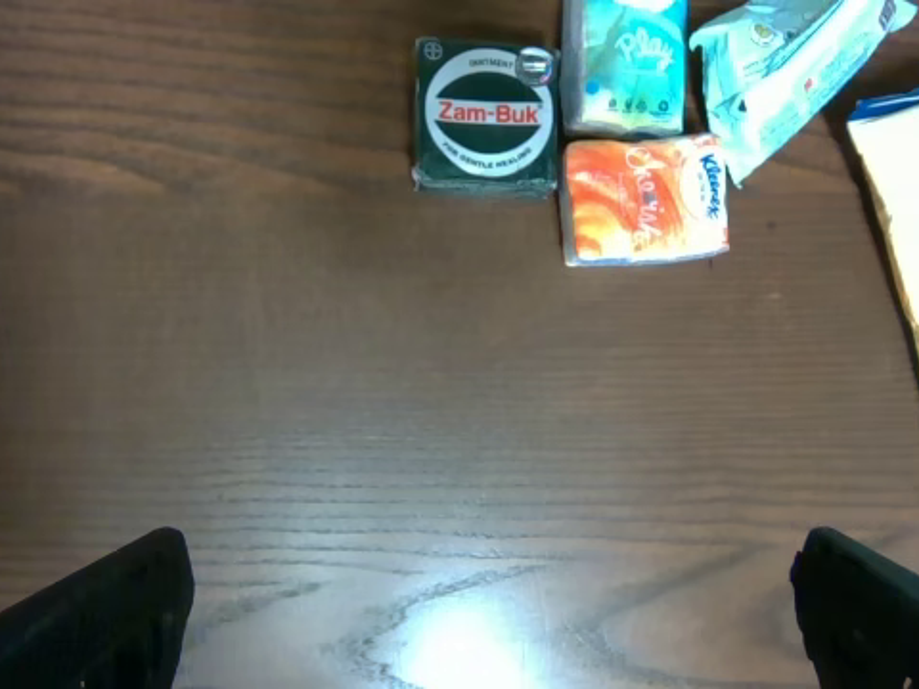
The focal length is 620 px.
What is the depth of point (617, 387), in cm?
30.5
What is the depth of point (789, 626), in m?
0.321
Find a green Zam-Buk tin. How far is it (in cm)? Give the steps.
Pixel: (487, 102)
Edge pixels: (484, 195), (489, 44)
Apparent size = √((489 - 484)² + (195 - 44)²) = 151 px
Physical size ≈ 6.6 cm
Depth = focal length · physical size / apparent size = 620 · 6.6 / 151 = 27.1 cm
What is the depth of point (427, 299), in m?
0.293
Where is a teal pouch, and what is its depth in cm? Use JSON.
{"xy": [787, 48], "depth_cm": 26.6}
